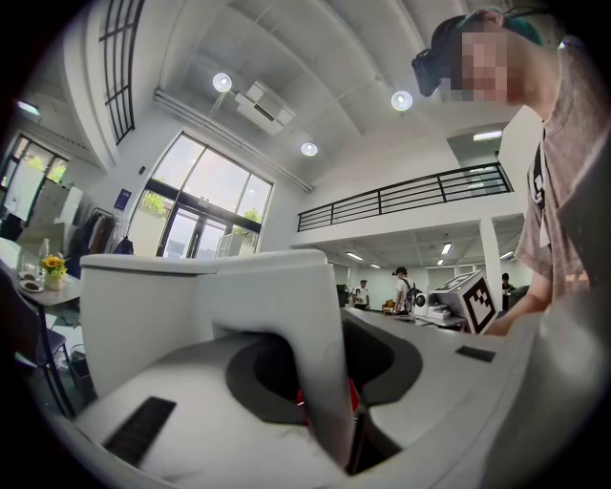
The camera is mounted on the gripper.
Input: How much farther from the camera is the point at <432, 259> than the point at <372, 125> (m)? Roughly is fine. Number only.
Output: 0.8
Input: Identify whichever of the point at <423, 143> and the point at <444, 252> lies farther from the camera.
Output: point at <444, 252>
Input: Which lies at the greater depth: the point at <310, 225> or the point at <374, 200>?
Output: point at <310, 225>
Input: Camera distance of the point at <410, 126> (m)? Roughly is fine. Number only.
Output: 3.3
